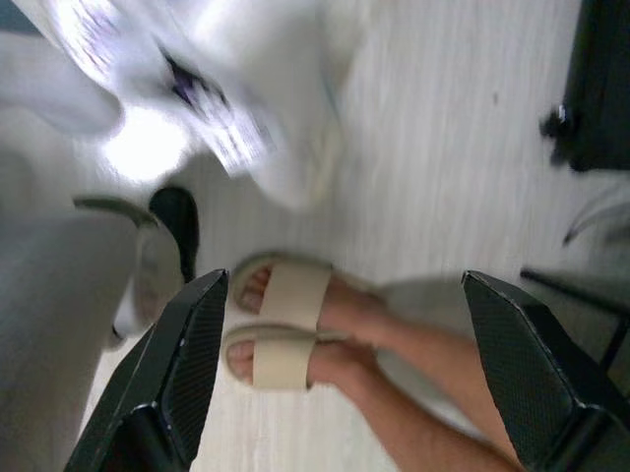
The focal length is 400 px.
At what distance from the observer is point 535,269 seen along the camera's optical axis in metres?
0.764

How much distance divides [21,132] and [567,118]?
2.782 ft

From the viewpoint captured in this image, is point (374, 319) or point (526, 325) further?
point (374, 319)

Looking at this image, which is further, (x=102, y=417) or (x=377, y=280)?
(x=377, y=280)

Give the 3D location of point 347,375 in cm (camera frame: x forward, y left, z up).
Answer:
(62.7, -5.3, -22.9)

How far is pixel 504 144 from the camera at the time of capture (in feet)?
2.300

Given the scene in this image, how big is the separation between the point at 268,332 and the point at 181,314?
594 millimetres

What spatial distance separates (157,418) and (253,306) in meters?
0.561

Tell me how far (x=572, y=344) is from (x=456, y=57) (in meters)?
0.677

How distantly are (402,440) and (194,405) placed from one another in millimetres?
542

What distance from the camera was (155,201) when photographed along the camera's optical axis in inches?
22.80

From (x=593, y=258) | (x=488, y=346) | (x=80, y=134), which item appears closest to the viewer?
(x=488, y=346)

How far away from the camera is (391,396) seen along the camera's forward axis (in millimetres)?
593

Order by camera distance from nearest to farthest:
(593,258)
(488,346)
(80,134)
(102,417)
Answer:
1. (102,417)
2. (488,346)
3. (80,134)
4. (593,258)

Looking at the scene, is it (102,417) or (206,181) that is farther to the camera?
(206,181)

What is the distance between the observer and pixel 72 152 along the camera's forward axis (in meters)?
0.545

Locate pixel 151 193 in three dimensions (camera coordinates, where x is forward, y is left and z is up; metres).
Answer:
(0.581, 0.239, 0.054)

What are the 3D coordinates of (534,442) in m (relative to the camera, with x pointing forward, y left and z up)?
(0.078, -0.044, -0.042)

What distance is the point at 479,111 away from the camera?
0.681m

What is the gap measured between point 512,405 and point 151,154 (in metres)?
0.571

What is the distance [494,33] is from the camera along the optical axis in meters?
0.669

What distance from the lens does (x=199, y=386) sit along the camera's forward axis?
0.082m

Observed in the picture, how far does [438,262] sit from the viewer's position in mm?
704
